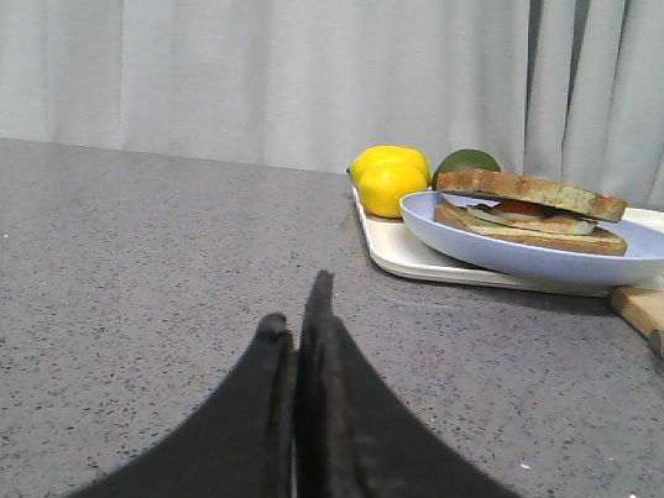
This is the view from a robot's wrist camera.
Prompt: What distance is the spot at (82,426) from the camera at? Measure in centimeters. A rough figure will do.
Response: 26 centimeters

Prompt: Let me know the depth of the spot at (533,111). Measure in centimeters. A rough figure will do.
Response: 78 centimeters

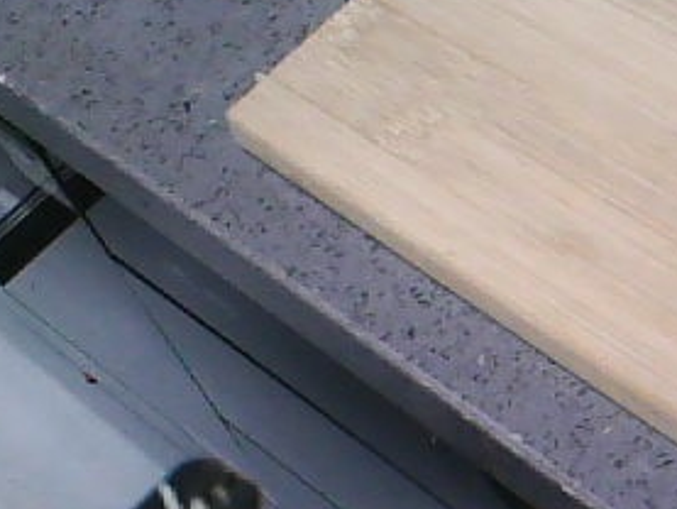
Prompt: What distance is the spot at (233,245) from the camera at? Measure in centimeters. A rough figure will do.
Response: 38 centimeters

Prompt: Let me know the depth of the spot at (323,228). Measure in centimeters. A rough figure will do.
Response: 38 centimeters

